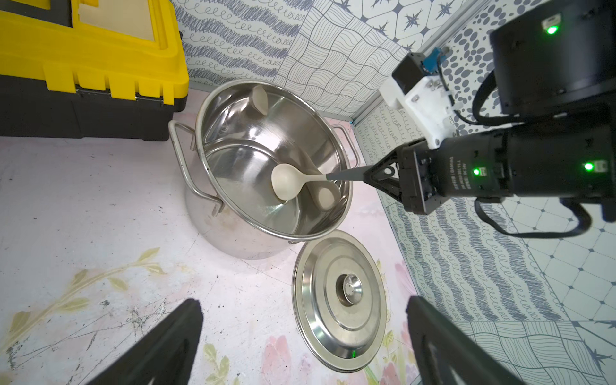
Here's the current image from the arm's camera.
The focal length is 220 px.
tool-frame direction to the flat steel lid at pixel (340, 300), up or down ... down
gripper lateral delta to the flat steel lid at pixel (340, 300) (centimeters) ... right 7.8
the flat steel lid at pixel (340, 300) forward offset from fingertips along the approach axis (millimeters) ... 244
